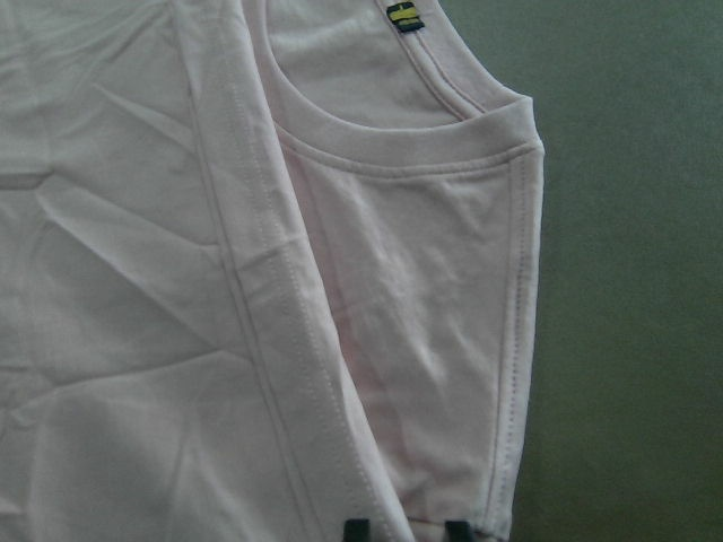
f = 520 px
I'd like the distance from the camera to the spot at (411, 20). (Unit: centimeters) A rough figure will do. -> 22
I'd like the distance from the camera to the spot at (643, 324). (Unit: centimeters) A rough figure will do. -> 17
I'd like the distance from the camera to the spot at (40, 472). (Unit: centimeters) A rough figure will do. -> 18
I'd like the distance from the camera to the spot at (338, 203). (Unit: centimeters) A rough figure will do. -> 20
